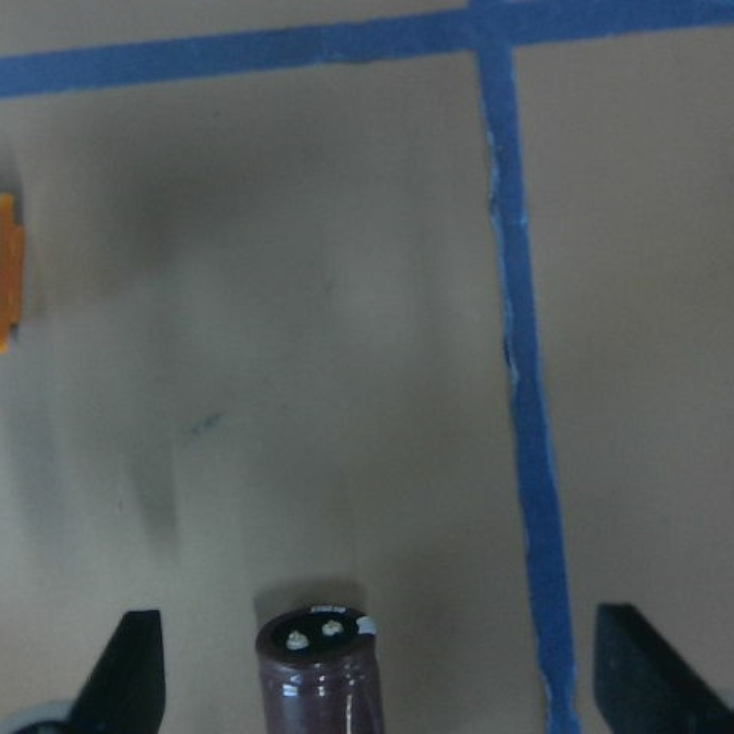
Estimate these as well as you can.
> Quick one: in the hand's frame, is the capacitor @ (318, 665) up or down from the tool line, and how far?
1.2 cm down
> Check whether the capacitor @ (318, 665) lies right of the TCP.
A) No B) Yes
A) No
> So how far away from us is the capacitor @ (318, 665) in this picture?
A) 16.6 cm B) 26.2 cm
A) 16.6 cm
